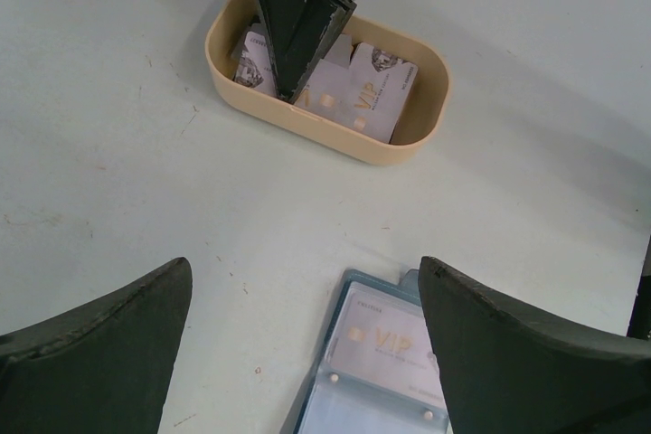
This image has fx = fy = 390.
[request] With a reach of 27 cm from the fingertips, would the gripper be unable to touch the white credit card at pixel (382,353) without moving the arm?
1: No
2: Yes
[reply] 1: No
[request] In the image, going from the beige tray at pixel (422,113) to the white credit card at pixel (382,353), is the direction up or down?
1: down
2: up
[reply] 1: down
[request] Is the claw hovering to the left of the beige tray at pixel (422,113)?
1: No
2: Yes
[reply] 2: Yes
